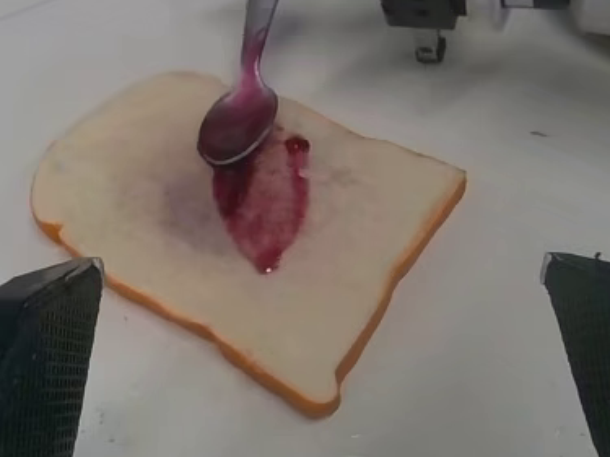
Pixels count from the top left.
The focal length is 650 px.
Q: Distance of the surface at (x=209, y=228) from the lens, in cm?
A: 21.8 cm
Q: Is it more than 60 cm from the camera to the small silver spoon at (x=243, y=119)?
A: nope
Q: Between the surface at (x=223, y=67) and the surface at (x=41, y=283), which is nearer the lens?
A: the surface at (x=41, y=283)
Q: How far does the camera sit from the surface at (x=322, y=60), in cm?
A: 29.3 cm
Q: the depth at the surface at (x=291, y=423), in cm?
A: 18.0 cm
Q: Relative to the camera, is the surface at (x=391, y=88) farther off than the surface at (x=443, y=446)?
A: yep
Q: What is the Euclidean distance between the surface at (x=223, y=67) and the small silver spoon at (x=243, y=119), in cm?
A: 5.9 cm
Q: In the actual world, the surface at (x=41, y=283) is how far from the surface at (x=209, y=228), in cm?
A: 13.6 cm
